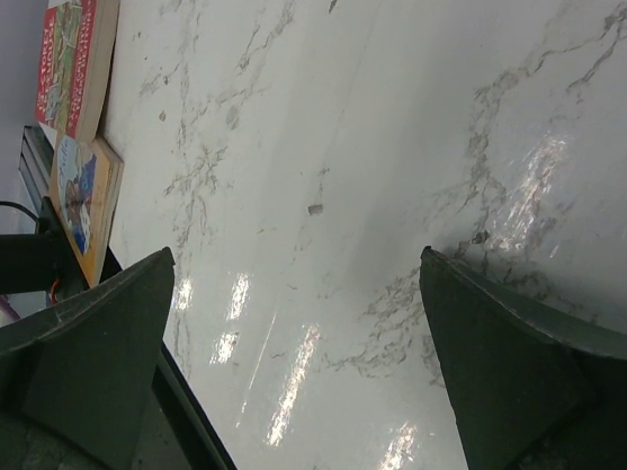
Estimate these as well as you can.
<question>Check whether the red book at column 78, row 35 lies right of the TCP.
[a] Yes [b] No</question>
<answer>[b]</answer>
<question>How much farther forward along the approach axis is the red book at column 78, row 35 than the fingertips?
[a] 19 cm [b] 31 cm</question>
<answer>[b]</answer>
